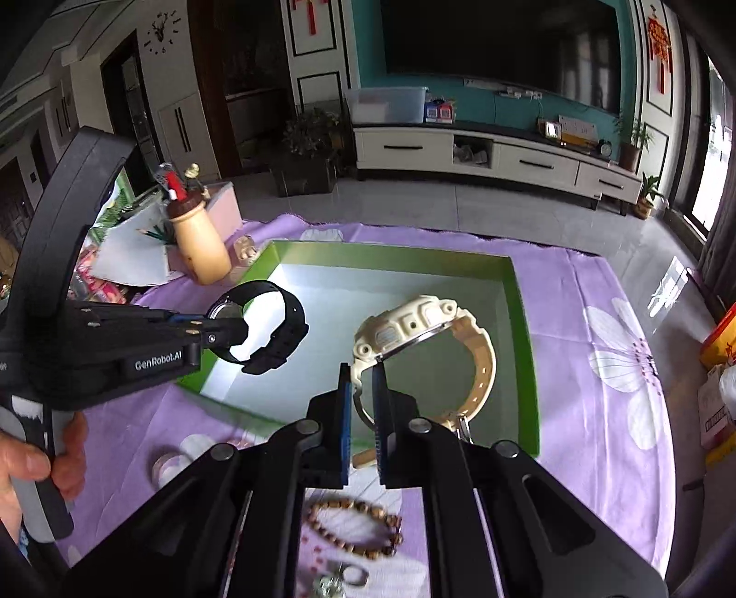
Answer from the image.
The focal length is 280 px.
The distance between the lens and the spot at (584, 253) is 15 in.
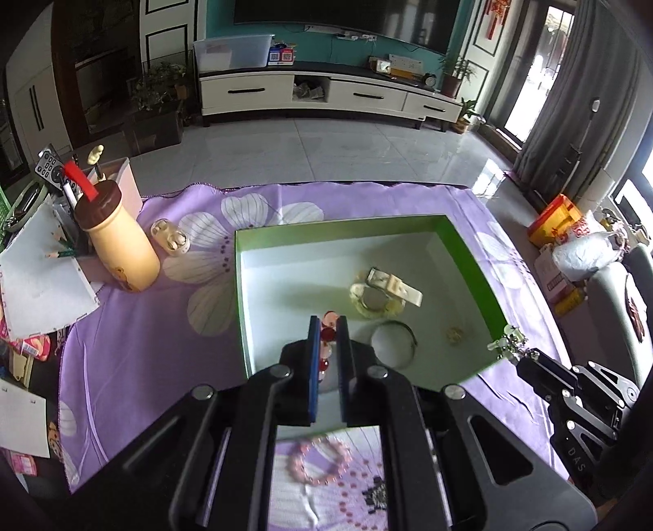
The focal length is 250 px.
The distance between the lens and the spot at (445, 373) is 10 in.
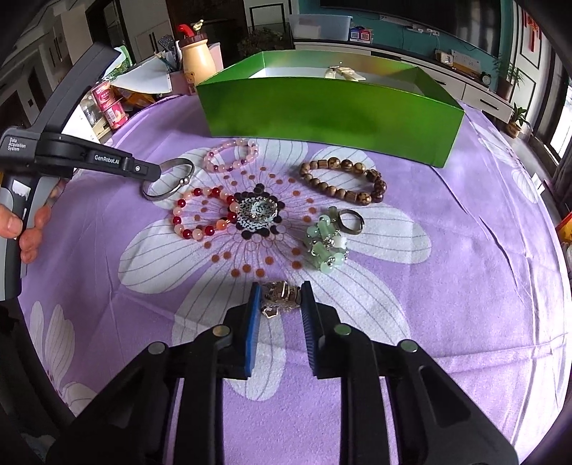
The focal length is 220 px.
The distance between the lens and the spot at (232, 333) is 3 in.
